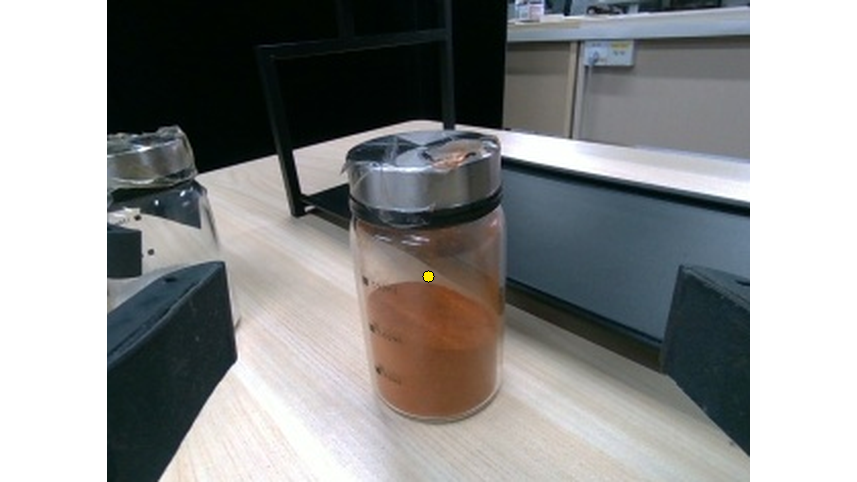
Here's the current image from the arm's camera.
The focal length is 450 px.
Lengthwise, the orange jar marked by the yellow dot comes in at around 0.124 m.
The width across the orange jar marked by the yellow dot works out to 0.060 m.
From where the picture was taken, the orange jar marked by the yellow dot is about 0.162 m away.
